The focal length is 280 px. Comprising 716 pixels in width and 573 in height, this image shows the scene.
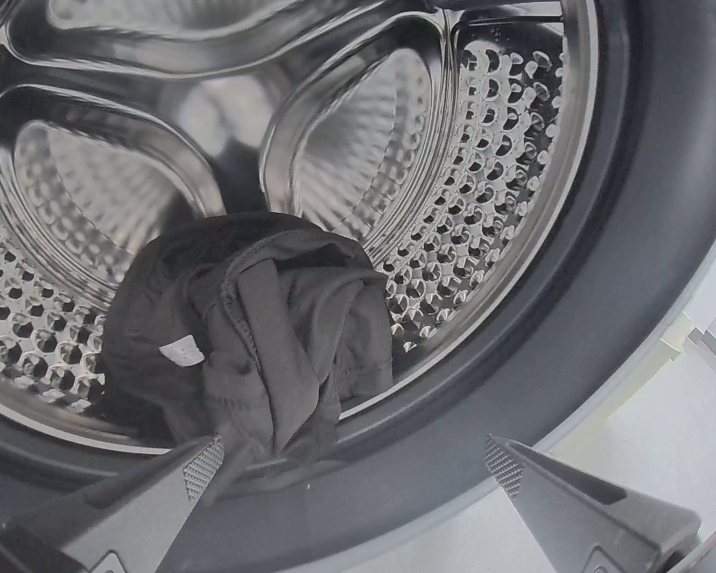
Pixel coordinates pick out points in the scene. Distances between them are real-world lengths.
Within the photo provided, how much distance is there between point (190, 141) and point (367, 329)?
21.1cm

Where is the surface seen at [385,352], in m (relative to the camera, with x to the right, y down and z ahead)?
(0.016, 0.037, 0.156)

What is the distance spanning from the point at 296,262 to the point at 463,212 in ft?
0.783

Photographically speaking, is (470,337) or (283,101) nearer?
(470,337)

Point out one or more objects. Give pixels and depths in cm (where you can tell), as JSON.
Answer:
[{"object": "clothes", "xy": [263, 330], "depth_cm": 11.5}, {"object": "small white tag", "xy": [182, 353]}]

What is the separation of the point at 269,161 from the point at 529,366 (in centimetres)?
25.0

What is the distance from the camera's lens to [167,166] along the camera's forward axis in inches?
8.07

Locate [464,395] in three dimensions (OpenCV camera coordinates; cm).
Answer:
(5.6, 5.7, 13.6)

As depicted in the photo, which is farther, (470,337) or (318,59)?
(318,59)

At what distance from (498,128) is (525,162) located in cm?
5.0

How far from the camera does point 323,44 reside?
20.0cm

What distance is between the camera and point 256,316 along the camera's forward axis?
0.376 ft

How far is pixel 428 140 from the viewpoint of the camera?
0.339 m

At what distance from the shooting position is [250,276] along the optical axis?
11.8cm

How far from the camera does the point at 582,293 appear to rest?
0.343ft

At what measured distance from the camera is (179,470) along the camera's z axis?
0.062 metres

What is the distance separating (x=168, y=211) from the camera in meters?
0.229

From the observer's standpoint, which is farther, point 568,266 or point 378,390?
point 378,390
